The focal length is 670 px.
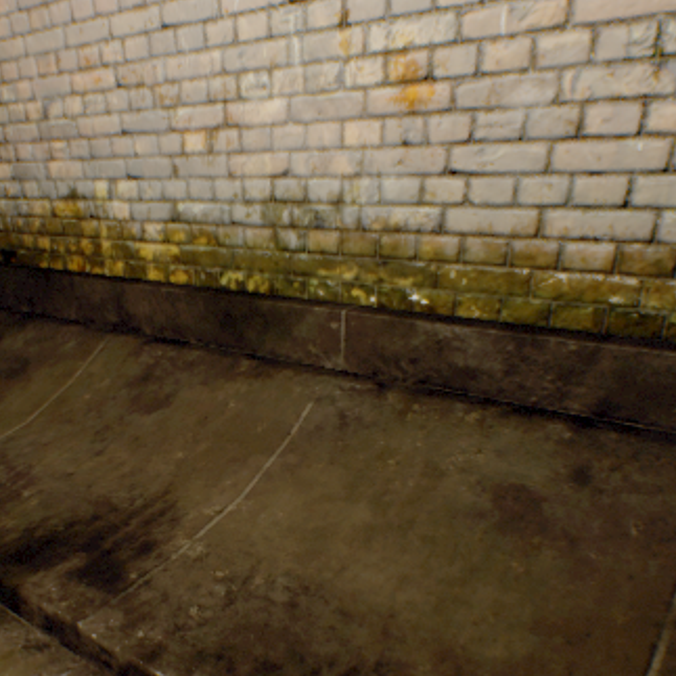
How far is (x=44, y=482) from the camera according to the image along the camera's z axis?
238cm

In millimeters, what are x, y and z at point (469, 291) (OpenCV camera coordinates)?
(427, -131, 2474)

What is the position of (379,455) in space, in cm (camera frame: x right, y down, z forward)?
(13, 40, 227)

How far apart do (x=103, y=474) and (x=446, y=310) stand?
1397mm

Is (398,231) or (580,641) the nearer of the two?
(580,641)

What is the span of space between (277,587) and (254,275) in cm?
149

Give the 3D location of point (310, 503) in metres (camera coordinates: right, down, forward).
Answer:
(-0.09, 0.55, 2.14)

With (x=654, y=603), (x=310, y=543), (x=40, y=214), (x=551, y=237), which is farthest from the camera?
(x=40, y=214)

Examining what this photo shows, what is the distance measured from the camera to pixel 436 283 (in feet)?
8.30

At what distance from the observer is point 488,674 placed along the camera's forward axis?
60.4 inches

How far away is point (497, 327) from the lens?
7.77 feet

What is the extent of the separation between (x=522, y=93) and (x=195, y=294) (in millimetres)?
1458

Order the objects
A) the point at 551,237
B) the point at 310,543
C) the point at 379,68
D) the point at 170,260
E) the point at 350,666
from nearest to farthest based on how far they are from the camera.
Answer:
the point at 350,666 < the point at 310,543 < the point at 551,237 < the point at 379,68 < the point at 170,260

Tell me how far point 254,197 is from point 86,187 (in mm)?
1055

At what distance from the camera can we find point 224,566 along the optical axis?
191 centimetres

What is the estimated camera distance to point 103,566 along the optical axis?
190 cm

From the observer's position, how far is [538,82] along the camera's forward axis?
2239mm

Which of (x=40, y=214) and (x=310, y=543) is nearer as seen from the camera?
(x=310, y=543)

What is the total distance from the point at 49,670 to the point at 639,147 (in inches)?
86.2

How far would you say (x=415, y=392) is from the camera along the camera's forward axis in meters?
2.45

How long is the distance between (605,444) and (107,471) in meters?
1.69

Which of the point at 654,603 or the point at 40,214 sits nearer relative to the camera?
the point at 654,603

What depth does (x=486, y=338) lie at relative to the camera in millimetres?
2359
